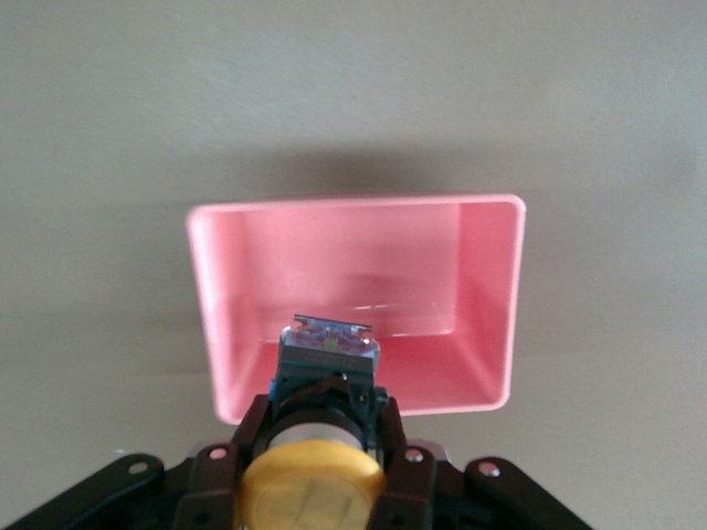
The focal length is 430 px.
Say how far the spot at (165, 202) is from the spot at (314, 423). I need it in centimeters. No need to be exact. Approximately 18 cm.
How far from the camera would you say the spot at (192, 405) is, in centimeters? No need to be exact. Approximately 28 cm.
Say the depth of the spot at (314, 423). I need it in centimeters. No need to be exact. Approximately 11 cm.
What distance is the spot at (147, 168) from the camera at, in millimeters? Approximately 238 mm.
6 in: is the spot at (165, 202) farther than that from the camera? Yes.
